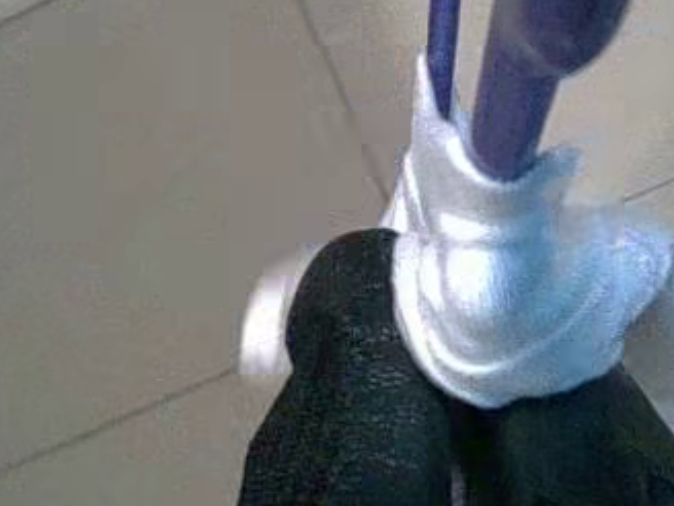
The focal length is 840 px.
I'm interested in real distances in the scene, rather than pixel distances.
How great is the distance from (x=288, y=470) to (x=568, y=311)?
25 millimetres

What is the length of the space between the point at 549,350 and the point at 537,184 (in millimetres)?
13

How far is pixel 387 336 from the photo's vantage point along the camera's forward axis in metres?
0.07

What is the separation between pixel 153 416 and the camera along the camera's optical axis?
920 mm

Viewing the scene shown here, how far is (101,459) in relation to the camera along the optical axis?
0.93 meters

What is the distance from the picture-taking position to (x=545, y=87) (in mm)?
63

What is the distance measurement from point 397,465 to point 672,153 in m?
0.86

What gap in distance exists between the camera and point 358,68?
0.95m

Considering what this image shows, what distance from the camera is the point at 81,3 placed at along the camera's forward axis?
1.05 meters

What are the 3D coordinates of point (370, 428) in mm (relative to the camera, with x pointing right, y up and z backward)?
(3, -13, -63)

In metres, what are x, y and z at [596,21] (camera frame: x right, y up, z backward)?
(0.022, 0.020, -0.069)

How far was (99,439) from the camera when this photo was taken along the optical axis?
0.93 m

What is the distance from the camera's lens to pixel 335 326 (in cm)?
7.0

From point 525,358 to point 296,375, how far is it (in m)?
0.02
